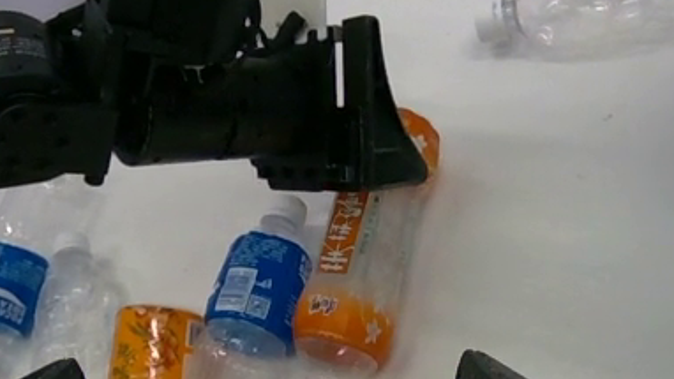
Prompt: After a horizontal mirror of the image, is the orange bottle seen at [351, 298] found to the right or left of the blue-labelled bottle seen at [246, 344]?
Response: left

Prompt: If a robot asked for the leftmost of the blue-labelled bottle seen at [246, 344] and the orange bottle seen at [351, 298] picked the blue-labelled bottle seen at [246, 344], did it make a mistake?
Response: no

